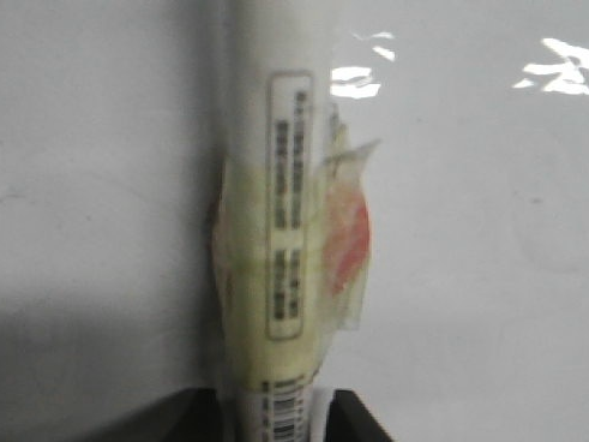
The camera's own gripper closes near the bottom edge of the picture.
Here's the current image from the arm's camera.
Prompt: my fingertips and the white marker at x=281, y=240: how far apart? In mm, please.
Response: 48 millimetres

